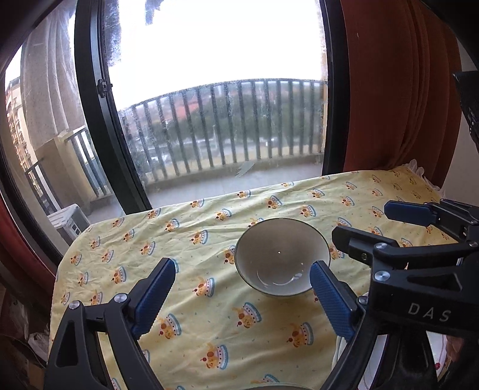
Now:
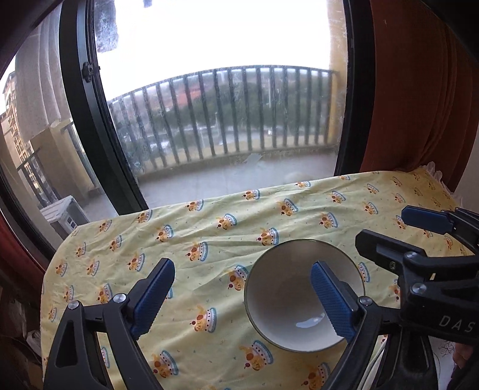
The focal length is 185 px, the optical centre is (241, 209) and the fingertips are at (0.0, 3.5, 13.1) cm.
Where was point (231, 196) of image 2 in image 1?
[227, 195]
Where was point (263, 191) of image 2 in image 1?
[253, 191]
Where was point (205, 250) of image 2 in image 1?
[206, 236]
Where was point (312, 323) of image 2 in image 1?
[291, 280]
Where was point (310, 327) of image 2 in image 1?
[290, 283]
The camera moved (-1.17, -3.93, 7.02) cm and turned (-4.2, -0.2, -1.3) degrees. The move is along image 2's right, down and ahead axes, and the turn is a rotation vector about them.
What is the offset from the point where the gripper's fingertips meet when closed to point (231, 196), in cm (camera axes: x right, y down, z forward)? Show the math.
Match in image 1: (227, 195)
Lens distortion: small
With the camera's turn undone = (227, 195) rotated by (4.2, 0.2, 1.3) degrees = (228, 181)
Parallax in y = 181 − 196 = -15 px
Pixels from centre = 181 − 209 = -28 px
Depth = (focal length × move down − pixels from centre × move ahead) / parallax = (185 × (-3.93) − (-28) × 7.02) / (-15) = (-727.05 − (-196.56)) / (-15) = -530.49 / (-15) = 35.4 cm
Right of the camera = (x − centre x) × depth / focal length = (231 − 241) × 35.4 / 185 = -1.9 cm
Down from the camera = (y − centre y) × depth / focal length = (196 − 209) × 35.4 / 185 = -2.5 cm
From the fingertips = (right, down, depth) − fingertips = (-1.9, -2.5, 35.4) − (0.0, 3.5, 13.1) = (-1.9, -6.0, 22.3) cm
Between the fingers? no
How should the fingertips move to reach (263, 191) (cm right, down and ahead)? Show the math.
Match in image 1: (253, 191)
Lens distortion: small
With the camera's turn undone = (253, 191) rotated by (4.2, 0.2, 1.3) degrees = (254, 177)
Parallax in y = 177 − 191 = -14 px
Pixels from centre = 177 − 209 = -32 px
Depth = (focal length × move down − pixels from centre × move ahead) / parallax = (185 × (-3.93) − (-32) × 7.02) / (-14) = (-727.05 − (-224.64)) / (-14) = -502.41 / (-14) = 35.9 cm
Right of the camera = (x − centre x) × depth / focal length = (263 − 241) × 35.9 / 185 = 4.3 cm
Down from the camera = (y − centre y) × depth / focal length = (191 − 209) × 35.9 / 185 = -3.5 cm
From the fingertips = (right, down, depth) − fingertips = (4.3, -3.5, 35.9) − (0.0, 3.5, 13.1) = (4.3, -7.0, 22.8) cm
Between the fingers? no
